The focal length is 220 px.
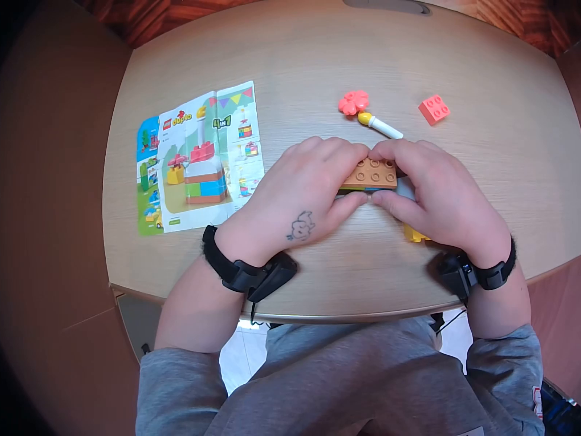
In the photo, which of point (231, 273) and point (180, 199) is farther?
point (180, 199)

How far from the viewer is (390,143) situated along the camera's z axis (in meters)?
0.181

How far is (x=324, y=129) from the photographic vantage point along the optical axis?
267 millimetres

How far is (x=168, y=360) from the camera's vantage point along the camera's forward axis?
0.208 metres

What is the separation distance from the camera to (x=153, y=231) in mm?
314

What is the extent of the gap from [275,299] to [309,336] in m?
0.113

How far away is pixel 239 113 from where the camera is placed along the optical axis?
0.285 m

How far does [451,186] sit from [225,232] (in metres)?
0.216

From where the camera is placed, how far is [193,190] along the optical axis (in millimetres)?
299

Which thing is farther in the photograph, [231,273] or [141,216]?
[141,216]

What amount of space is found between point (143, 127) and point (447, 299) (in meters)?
0.562

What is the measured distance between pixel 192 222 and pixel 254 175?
114 mm

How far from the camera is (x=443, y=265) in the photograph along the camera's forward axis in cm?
20.2

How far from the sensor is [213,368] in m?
0.235

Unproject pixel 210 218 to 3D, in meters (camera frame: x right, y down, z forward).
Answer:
(-0.110, 0.001, 0.296)

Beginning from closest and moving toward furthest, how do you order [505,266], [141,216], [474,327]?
[505,266] → [474,327] → [141,216]

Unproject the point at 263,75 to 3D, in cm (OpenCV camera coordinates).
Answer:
(-4.5, -20.7, 27.8)

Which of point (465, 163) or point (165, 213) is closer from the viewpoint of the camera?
point (465, 163)

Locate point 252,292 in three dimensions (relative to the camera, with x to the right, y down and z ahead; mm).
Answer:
(-46, 87, 249)

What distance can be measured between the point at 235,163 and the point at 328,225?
0.154m

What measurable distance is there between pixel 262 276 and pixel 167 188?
0.674 feet

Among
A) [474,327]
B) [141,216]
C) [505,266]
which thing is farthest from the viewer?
[141,216]

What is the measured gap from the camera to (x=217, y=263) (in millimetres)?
211
